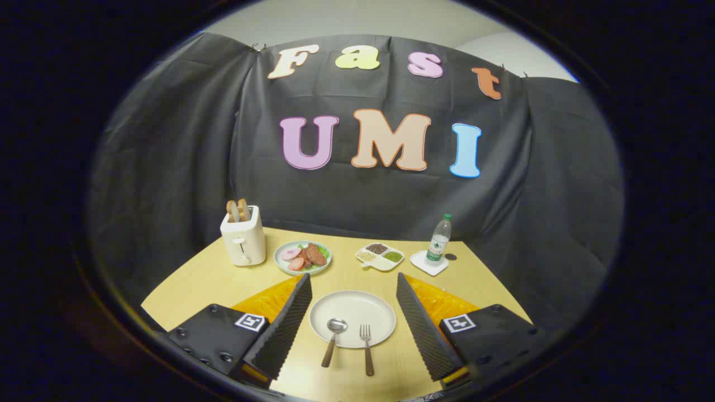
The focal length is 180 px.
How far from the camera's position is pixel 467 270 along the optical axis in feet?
2.026

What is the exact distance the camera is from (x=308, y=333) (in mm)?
301

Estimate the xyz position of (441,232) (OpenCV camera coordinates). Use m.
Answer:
(0.286, 0.100, 0.615)

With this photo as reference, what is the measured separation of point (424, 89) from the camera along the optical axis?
0.719 meters

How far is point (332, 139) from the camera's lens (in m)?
0.812

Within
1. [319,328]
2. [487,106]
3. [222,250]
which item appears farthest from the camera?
[487,106]

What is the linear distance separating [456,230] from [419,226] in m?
0.223

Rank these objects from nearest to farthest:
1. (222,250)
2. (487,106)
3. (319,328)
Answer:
(319,328)
(222,250)
(487,106)

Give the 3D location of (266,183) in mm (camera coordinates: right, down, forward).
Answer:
(-504, -149, 873)

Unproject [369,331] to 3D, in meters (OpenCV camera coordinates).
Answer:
(0.017, 0.318, 0.324)

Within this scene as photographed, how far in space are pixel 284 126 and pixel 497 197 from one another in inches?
48.81

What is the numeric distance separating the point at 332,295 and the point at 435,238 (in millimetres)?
423

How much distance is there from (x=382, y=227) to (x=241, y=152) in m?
0.905

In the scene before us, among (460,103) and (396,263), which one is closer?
(396,263)

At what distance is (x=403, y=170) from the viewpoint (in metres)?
0.862

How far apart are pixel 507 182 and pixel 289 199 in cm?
123.7

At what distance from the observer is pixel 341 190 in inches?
35.28

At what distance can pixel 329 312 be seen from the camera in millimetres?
376

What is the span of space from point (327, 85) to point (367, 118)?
306mm

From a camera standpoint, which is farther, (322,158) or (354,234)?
(354,234)

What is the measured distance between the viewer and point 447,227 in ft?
2.004

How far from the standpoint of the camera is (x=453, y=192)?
2.890 feet

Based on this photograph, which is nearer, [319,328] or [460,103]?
[319,328]
